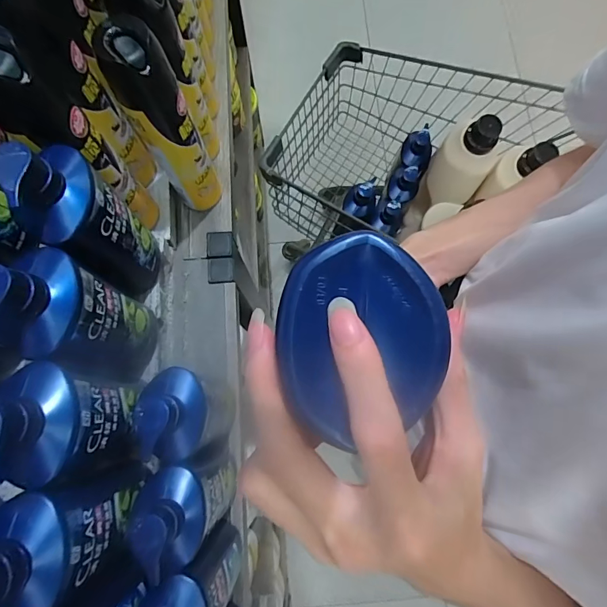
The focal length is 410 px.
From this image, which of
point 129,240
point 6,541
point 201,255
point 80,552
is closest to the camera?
point 6,541

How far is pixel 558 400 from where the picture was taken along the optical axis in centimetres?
24.1

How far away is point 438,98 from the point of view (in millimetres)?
890

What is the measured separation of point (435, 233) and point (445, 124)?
0.680m

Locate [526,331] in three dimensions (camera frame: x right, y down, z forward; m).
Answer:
(0.149, 0.019, 0.271)

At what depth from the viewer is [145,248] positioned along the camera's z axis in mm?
463

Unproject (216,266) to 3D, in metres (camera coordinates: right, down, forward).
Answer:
(-0.132, -0.056, 0.618)

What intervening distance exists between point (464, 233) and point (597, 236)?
15.5 centimetres

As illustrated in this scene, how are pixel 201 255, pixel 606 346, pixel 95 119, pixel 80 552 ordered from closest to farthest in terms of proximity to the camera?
pixel 606 346, pixel 80 552, pixel 95 119, pixel 201 255

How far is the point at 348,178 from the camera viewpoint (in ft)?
3.580

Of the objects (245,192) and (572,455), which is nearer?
(572,455)

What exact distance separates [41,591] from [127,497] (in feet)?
0.350

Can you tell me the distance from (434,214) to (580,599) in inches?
26.44

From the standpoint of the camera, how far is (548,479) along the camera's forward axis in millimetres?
240

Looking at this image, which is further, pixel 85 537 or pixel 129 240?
pixel 129 240

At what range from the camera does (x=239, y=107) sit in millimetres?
1007

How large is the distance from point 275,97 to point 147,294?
6.055 feet

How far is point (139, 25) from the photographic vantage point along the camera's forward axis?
374 millimetres

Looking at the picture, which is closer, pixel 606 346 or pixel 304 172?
pixel 606 346

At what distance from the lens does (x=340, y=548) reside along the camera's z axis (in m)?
0.160

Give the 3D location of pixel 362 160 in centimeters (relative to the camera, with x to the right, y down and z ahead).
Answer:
(15.9, -38.4, 109.1)

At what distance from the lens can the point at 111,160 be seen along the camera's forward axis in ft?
1.451

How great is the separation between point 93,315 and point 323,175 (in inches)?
32.85
